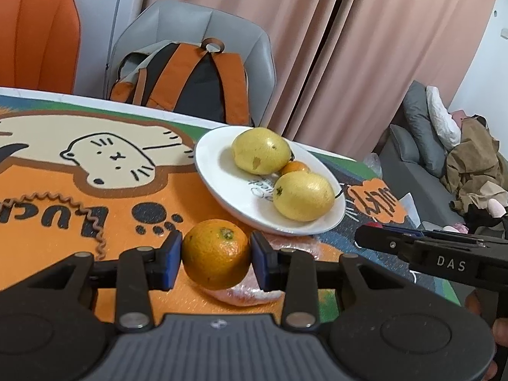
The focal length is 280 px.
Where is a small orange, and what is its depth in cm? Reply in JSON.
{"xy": [215, 255], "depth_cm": 12.0}
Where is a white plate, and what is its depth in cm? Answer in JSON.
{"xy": [242, 193], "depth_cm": 35.3}
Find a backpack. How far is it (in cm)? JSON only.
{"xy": [200, 81], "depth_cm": 69.9}
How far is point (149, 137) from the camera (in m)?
0.40
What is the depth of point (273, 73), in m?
0.77
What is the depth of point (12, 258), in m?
0.19
